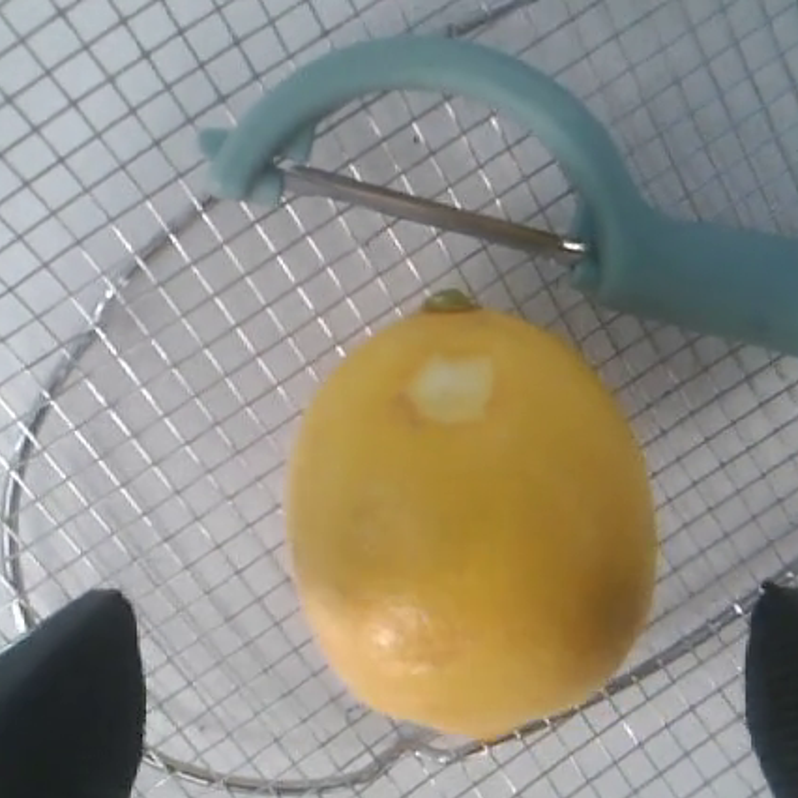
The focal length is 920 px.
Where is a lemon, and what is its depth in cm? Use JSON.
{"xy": [471, 534], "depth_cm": 11.8}
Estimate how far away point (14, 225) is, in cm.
15.5
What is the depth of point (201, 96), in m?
0.154
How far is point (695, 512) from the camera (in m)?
0.187
